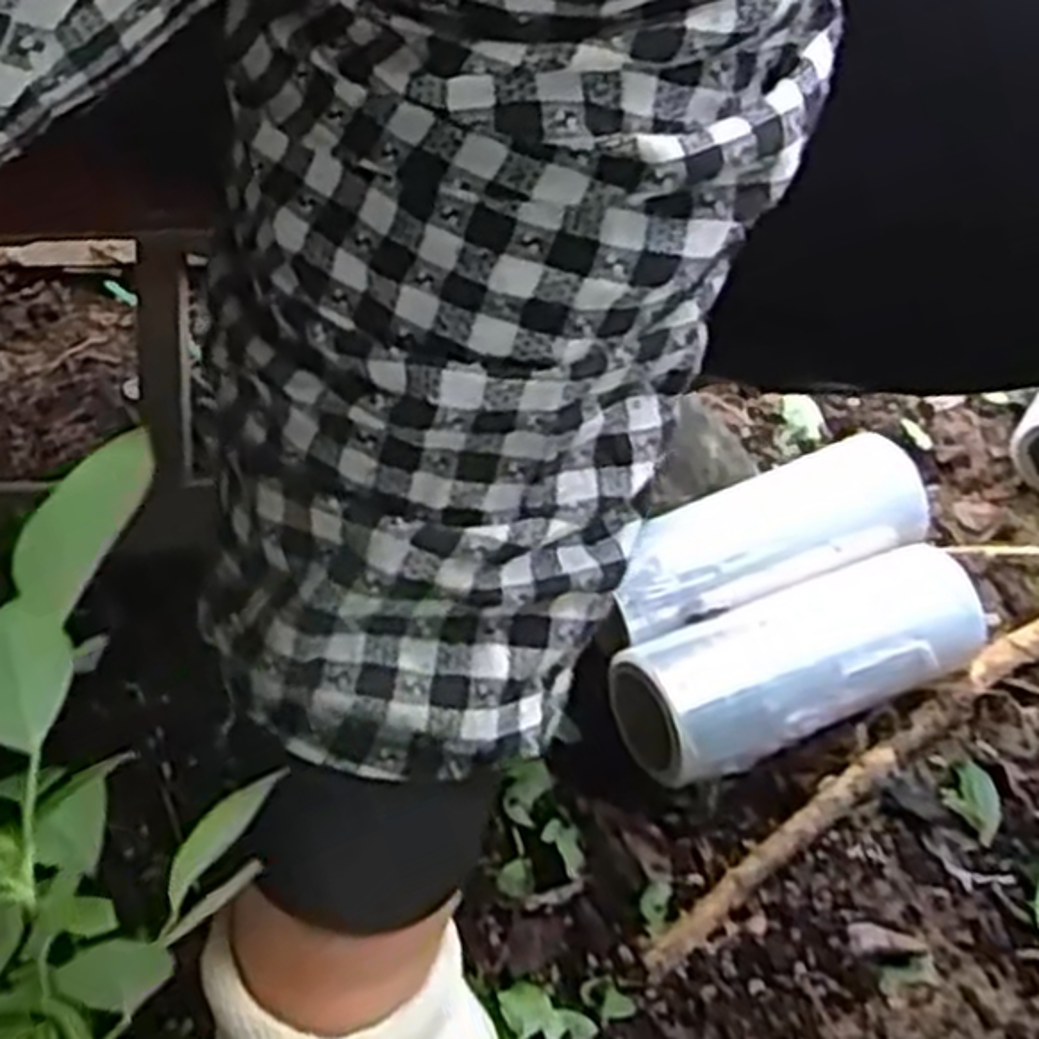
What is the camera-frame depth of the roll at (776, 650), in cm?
50.6
